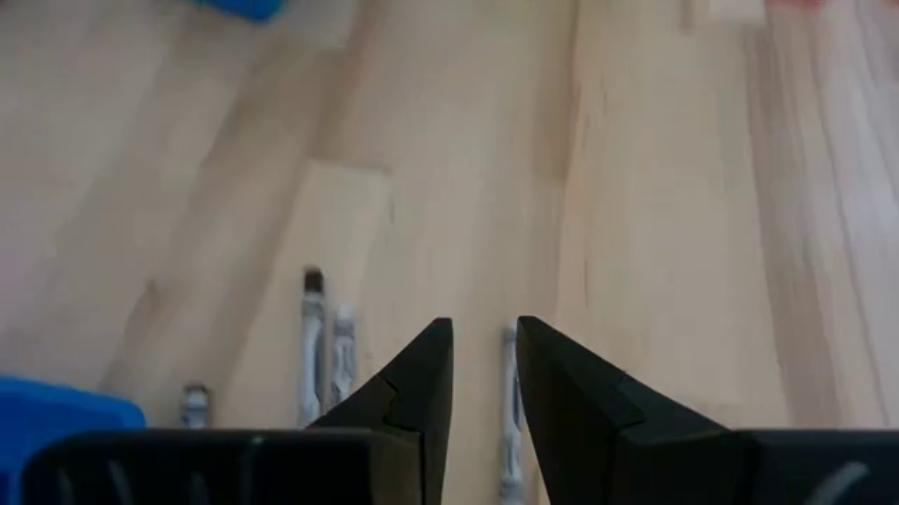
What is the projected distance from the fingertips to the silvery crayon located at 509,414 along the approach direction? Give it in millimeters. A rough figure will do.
61 millimeters
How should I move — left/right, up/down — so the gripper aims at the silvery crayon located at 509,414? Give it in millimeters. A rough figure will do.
Right by 16 millimeters; down by 76 millimeters
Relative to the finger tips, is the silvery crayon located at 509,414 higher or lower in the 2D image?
Lower
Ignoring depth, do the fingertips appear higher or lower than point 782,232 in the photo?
Lower
